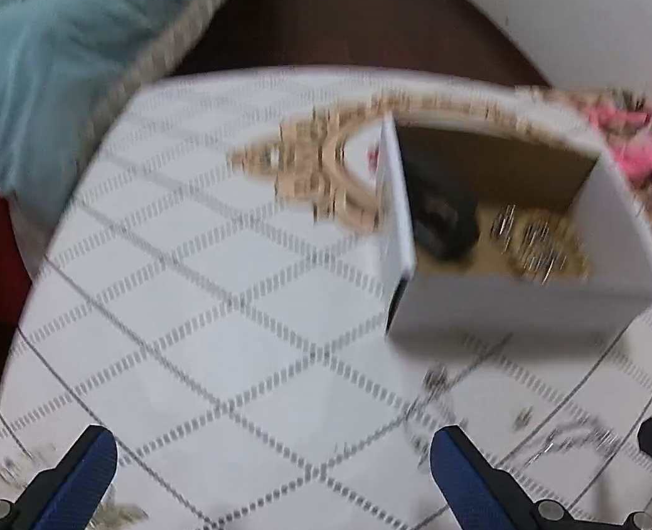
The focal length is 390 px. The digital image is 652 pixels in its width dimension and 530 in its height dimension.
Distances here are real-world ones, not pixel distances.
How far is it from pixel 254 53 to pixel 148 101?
1159mm

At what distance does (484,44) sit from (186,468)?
6.321ft

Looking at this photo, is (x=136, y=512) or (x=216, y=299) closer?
(x=136, y=512)

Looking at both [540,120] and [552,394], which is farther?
[540,120]

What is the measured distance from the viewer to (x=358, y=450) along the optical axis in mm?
192

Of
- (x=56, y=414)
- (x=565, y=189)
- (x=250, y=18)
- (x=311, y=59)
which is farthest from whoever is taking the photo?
(x=250, y=18)

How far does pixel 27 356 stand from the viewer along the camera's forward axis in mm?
213

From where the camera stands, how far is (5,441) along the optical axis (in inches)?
6.93

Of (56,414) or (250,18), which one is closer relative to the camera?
(56,414)

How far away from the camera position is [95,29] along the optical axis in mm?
333

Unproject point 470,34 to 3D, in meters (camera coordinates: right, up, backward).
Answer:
(0.738, 1.138, -1.544)

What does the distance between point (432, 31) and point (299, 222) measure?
5.660 ft

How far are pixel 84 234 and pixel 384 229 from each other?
0.24 m

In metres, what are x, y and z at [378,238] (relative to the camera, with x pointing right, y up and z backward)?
(0.037, 0.019, -0.269)

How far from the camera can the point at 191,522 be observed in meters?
0.16

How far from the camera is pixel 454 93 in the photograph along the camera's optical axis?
385 mm

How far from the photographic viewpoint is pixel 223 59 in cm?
131.5

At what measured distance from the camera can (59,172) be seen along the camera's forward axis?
290 mm

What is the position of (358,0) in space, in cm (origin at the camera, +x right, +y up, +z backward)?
(22.7, 144.5, -173.9)

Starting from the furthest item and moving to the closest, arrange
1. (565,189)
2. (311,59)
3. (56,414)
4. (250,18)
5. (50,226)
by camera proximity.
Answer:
1. (250,18)
2. (311,59)
3. (50,226)
4. (565,189)
5. (56,414)

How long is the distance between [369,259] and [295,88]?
229 millimetres

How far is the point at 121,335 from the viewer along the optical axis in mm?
226

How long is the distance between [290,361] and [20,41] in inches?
16.02
